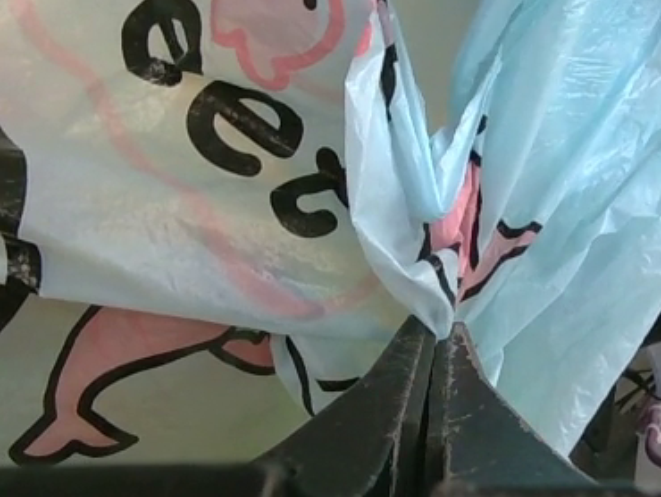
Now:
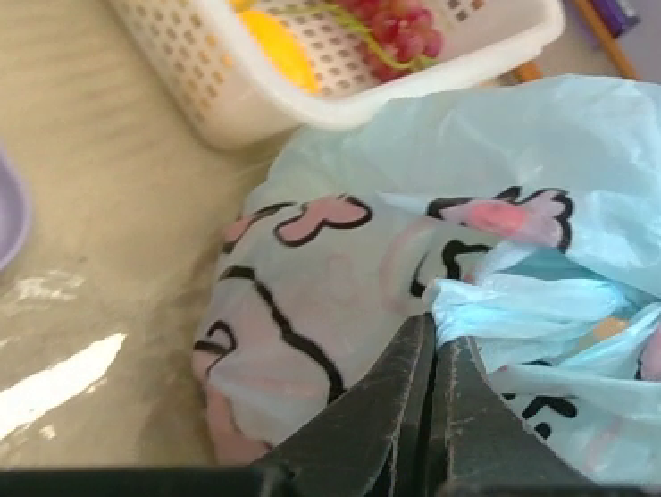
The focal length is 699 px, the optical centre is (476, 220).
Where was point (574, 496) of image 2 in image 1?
on the gripper
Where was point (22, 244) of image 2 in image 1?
out of view
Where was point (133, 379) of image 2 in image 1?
out of view
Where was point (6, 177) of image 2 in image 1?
out of view
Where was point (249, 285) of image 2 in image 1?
out of view
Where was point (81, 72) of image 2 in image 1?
out of view
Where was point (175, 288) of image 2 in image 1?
out of view
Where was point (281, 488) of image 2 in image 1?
on the gripper
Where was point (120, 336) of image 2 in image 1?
out of view
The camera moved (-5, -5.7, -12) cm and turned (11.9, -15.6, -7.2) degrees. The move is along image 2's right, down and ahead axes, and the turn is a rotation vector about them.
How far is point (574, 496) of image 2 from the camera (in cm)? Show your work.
Same point in image 1: it moves with the camera, so can't triangulate
Estimated depth ≈ 3.4 cm
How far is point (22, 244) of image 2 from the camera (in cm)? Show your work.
Same point in image 1: out of view, so can't triangulate
Estimated depth ≈ 27.0 cm
